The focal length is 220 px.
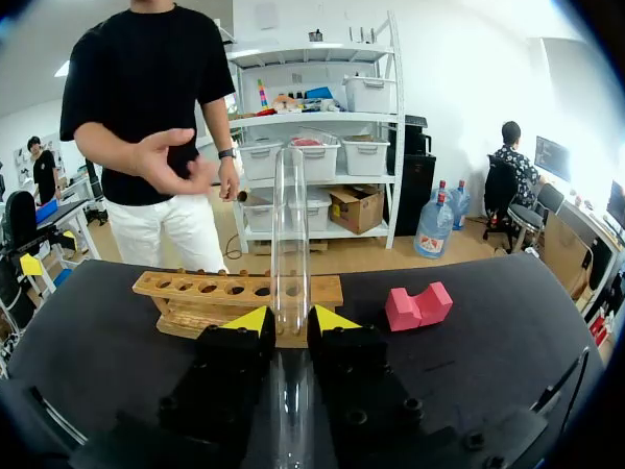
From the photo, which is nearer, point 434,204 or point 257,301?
point 257,301

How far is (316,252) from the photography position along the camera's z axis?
1.66 meters

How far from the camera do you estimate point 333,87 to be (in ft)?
4.87

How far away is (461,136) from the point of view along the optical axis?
1.59 metres

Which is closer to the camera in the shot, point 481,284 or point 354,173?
point 481,284

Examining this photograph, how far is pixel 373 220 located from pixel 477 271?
1289mm

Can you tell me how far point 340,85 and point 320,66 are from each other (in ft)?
0.77

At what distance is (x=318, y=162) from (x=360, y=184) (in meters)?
0.52

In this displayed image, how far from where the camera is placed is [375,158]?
1.30 meters

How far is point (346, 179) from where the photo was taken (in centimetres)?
137.0

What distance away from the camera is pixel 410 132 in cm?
152.9

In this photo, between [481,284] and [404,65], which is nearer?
[481,284]

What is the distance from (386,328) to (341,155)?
1458 millimetres

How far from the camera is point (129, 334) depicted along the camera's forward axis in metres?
0.21

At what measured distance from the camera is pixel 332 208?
165.2 centimetres

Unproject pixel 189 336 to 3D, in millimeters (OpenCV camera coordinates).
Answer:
(-156, 134, 231)

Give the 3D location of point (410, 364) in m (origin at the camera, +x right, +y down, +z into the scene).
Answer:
(0.115, 0.150, 0.205)
